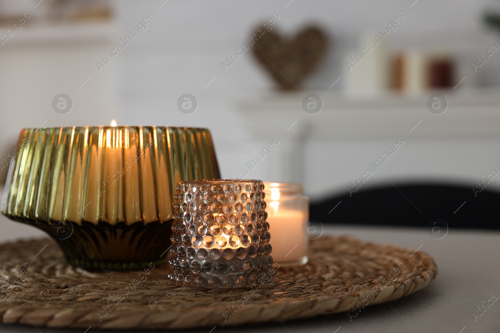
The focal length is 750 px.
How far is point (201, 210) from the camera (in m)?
0.629
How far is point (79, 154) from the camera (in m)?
0.669
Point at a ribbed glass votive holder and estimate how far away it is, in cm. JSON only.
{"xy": [220, 235], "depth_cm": 63.1}
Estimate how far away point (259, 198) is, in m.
0.654
